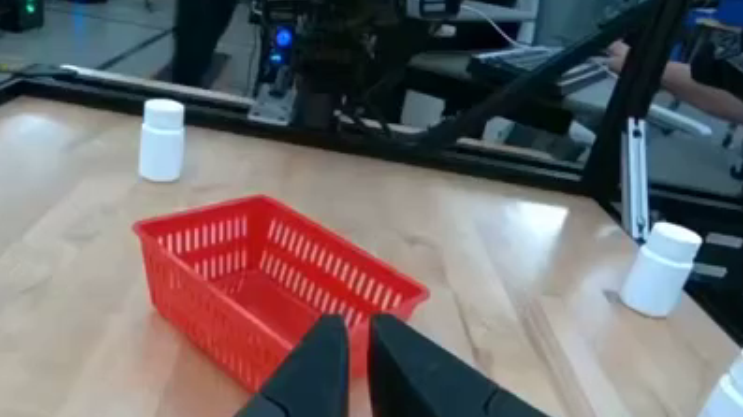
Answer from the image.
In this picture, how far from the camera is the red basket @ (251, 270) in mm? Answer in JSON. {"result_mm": 447}
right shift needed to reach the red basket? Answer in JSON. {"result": false}
